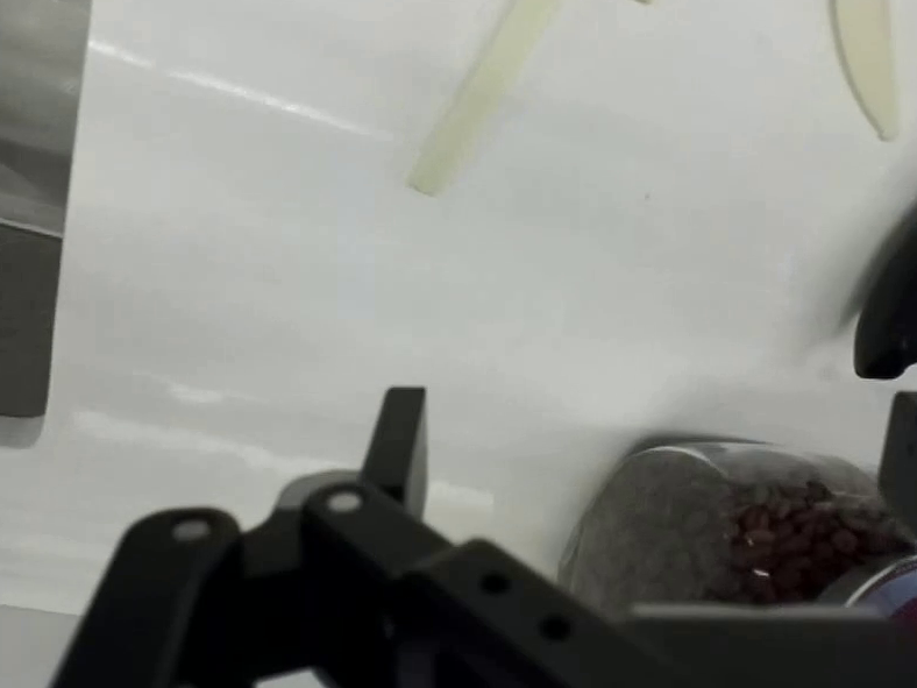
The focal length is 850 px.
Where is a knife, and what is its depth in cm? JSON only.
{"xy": [867, 44], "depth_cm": 27.7}
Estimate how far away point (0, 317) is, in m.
0.39
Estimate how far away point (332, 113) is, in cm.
27.2
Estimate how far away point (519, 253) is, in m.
0.31
